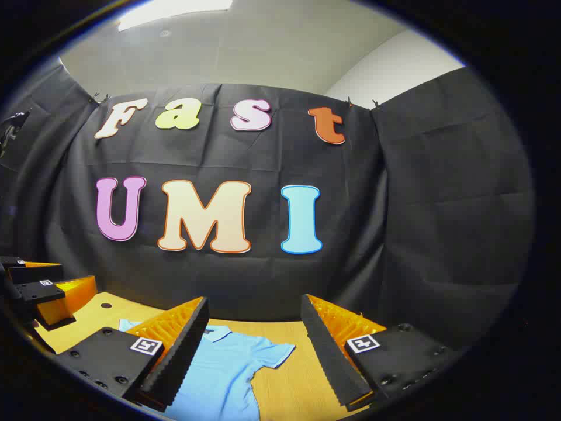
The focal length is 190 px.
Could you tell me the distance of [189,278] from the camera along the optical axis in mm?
601

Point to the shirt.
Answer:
(221, 374)

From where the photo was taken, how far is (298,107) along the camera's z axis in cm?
91.0

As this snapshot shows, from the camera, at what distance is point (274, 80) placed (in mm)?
1506

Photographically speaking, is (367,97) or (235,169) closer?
(235,169)

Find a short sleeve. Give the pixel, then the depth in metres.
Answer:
[271, 354], 0.396 metres

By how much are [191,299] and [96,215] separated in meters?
0.557

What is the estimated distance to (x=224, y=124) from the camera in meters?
0.761

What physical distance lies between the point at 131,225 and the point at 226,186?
1.394ft

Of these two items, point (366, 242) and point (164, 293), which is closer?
point (164, 293)

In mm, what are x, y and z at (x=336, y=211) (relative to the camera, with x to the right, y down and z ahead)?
(243, 3, 786)

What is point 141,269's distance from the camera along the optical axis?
0.552 m

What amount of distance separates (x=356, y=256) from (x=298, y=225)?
1.075ft

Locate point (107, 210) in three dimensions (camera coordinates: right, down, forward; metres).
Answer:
(-0.671, -0.008, 0.499)

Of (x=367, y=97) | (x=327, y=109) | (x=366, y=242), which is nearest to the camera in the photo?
(x=366, y=242)

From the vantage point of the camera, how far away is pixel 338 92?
5.040 feet

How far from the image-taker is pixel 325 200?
79.2 centimetres

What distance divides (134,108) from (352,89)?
175.2 cm

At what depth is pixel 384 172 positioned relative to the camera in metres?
0.918
